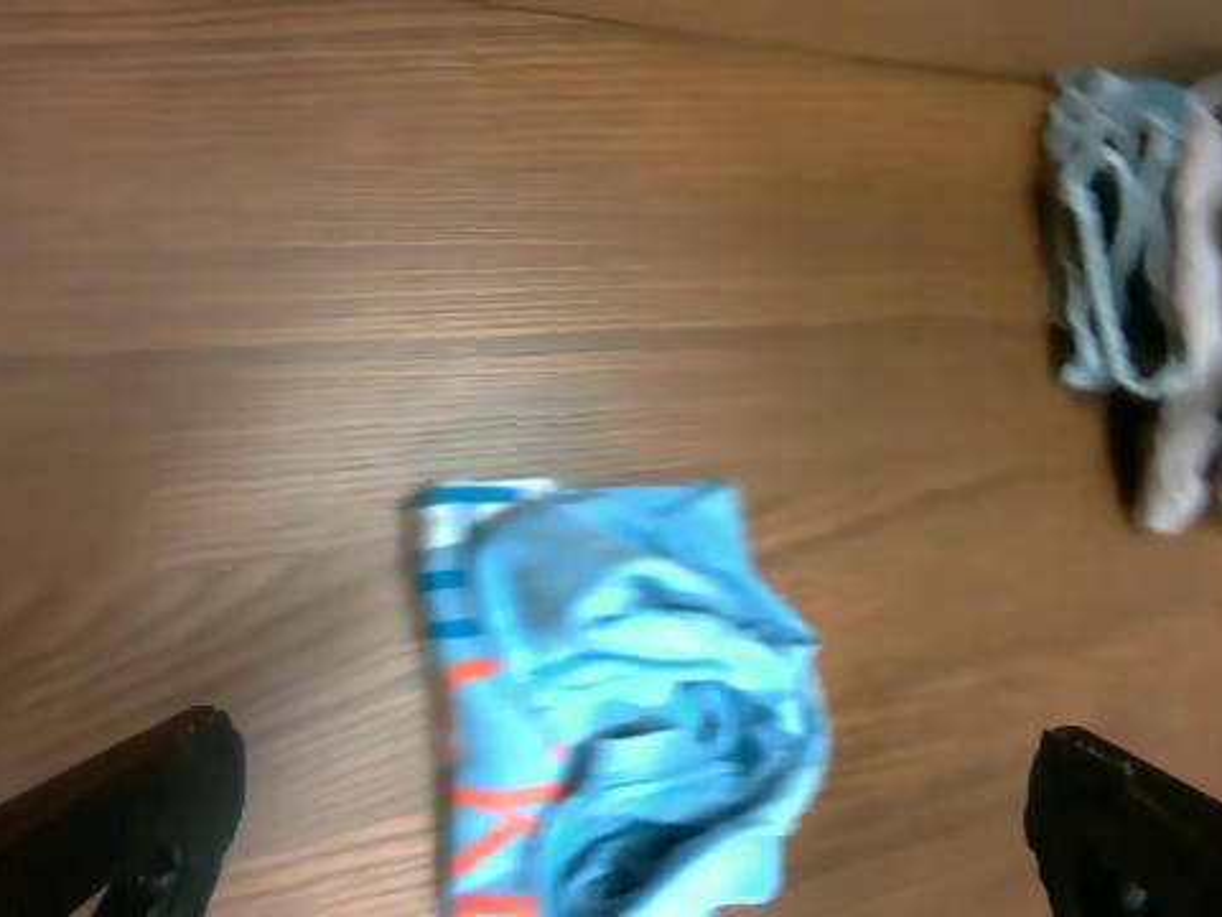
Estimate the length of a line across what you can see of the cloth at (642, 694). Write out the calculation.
Real size ≈ 15.8 cm
Opposite edges: (451, 707), (815, 684)
Size in the image = √((815 − 451)² + (707 − 684)²) = 365 px
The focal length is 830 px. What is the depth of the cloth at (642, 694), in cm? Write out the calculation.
Depth = focal length × real size ÷ size in the image = 830 × 15.8 ÷ 365 = 35.9 cm
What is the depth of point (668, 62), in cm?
44.1
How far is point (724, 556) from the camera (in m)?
0.41
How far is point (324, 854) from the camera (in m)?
0.34
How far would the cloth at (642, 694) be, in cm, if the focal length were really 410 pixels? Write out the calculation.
Depth = focal length × real size ÷ size in the image = 410 × 15.8 ÷ 365 = 17.7 cm
